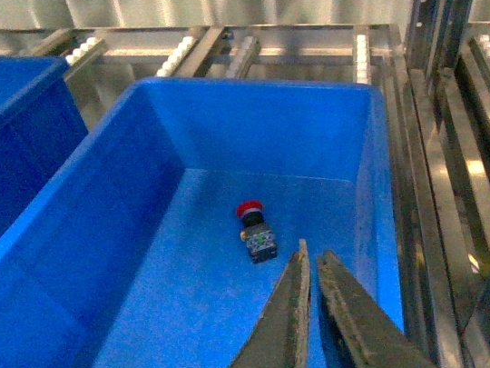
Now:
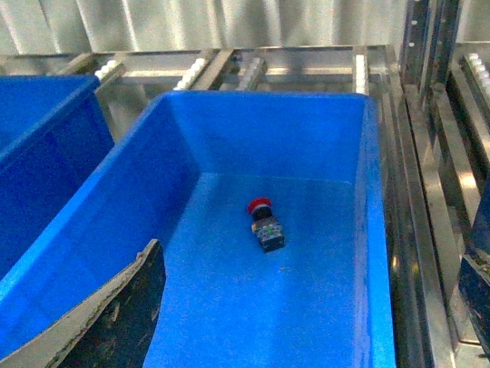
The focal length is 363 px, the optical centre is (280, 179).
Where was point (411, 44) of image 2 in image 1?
[419, 23]
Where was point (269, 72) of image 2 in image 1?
[262, 52]
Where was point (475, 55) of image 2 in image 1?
[487, 37]
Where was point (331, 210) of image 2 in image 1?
[329, 213]
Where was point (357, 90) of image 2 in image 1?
[359, 75]
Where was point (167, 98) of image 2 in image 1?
[143, 87]
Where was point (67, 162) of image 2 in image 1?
[32, 159]
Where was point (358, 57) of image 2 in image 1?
[360, 37]
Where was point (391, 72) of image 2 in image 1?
[395, 54]
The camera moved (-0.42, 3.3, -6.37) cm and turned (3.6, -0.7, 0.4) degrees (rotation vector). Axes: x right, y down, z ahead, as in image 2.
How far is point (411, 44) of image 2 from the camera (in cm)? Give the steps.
Same point in image 1: (419, 23)
Lens distortion: small
Corrected for the turn = (419, 23) rotated by (-3.6, 0.7, -0.4) degrees = (420, 48)
Shift in x = 420 - 411 = 9 px, too small to triangulate
Estimated depth ≈ 91.1 cm
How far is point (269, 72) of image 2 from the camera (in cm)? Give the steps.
Same point in image 1: (262, 52)
Lens distortion: small
Corrected for the turn = (262, 52) rotated by (-3.6, 0.7, -0.4) degrees = (266, 77)
Shift in y = 77 - 72 = 5 px, too small to triangulate
Estimated depth ≈ 101.6 cm
